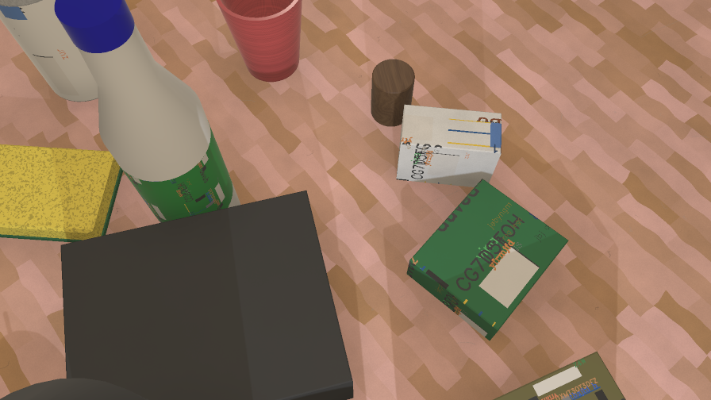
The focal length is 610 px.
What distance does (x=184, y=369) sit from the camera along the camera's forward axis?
0.365 meters

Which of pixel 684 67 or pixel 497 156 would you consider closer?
pixel 497 156

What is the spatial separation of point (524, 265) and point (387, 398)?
133 mm

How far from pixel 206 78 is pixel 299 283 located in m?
0.241

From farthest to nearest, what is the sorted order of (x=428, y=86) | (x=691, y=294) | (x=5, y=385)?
(x=428, y=86)
(x=691, y=294)
(x=5, y=385)

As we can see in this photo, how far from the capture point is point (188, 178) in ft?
1.229

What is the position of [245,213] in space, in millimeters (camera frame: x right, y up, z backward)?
(-73, -9, -409)

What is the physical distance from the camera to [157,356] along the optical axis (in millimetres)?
368

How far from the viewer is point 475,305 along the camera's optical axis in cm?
41.9

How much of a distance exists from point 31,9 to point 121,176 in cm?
13.8

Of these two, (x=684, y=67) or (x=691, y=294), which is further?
(x=684, y=67)

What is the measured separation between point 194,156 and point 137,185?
0.148 feet

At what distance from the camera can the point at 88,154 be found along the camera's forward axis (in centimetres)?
47.9

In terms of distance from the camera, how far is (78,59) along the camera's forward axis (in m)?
0.484

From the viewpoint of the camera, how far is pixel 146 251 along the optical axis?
0.398 metres

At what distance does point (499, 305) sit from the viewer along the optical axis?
1.375 feet

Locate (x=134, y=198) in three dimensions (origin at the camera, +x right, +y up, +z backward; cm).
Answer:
(-17.6, 0.1, -49.0)

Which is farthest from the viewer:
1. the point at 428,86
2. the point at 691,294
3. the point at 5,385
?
the point at 428,86

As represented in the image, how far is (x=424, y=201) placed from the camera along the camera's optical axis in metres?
0.488

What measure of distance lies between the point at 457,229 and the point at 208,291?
18.0 cm

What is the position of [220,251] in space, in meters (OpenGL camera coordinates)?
(-0.088, -0.033, -0.398)

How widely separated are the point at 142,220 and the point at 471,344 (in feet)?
0.880
